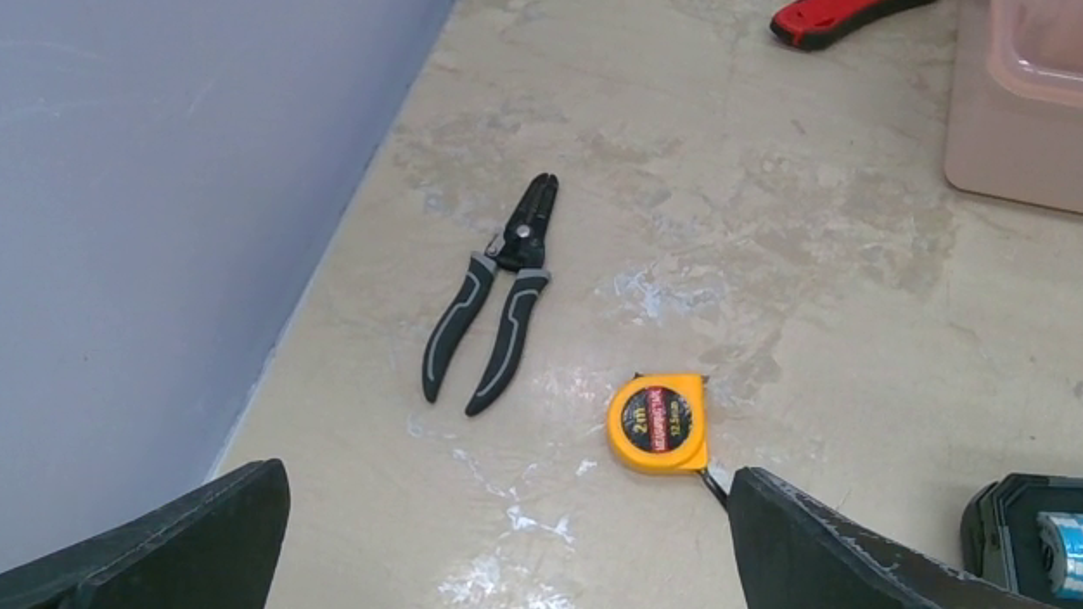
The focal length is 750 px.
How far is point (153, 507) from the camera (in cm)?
45.0
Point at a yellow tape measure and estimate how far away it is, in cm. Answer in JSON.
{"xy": [654, 414], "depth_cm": 42.7}
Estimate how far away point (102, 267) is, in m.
0.376
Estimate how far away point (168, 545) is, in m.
0.100
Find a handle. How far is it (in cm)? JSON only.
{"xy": [531, 279], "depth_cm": 48.0}
